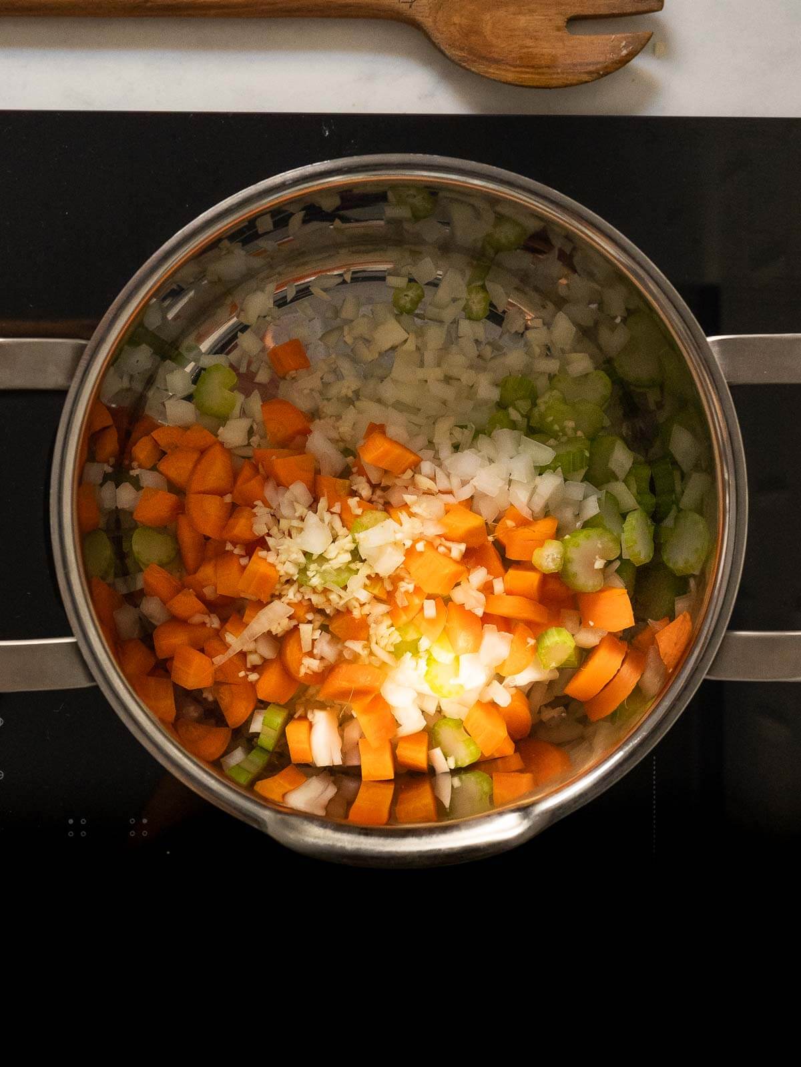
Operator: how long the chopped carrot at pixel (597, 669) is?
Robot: 2.6 cm
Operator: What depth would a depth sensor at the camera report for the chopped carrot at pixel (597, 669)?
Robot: 42.8 cm
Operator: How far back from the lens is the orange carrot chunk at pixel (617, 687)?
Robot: 43.1 cm
